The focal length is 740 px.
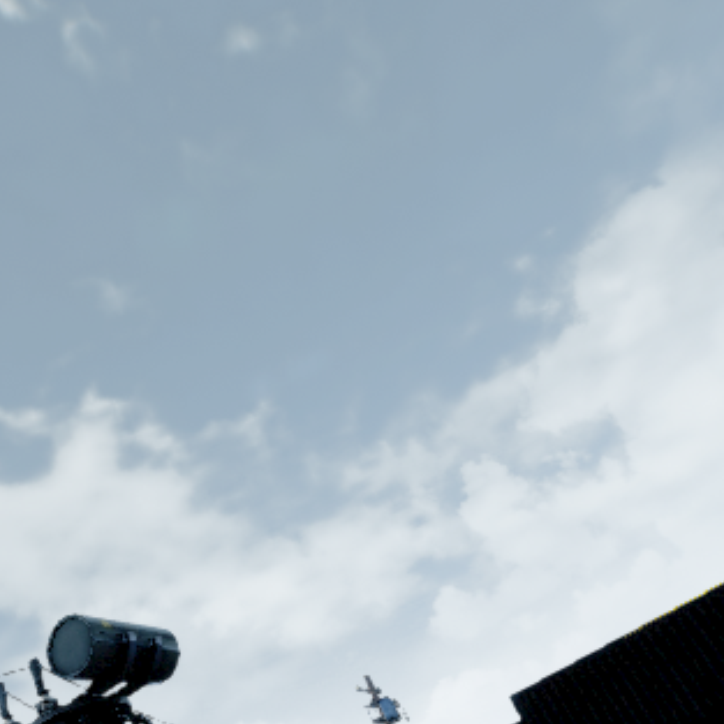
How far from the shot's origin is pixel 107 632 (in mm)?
8856

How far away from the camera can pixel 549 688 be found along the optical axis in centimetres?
2032

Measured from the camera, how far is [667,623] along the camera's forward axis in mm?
19929

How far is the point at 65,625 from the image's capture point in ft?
29.1

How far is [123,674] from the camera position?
349 inches

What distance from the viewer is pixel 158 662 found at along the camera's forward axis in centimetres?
938
